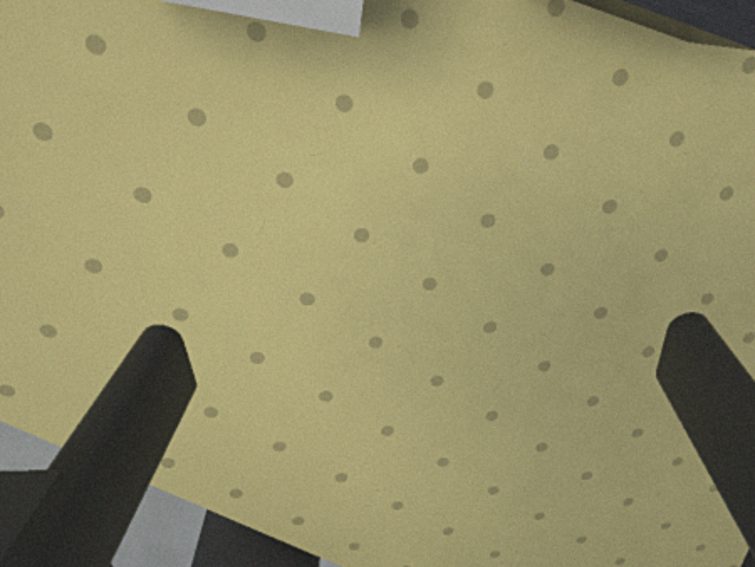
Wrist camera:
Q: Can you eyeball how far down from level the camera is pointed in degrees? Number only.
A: 62
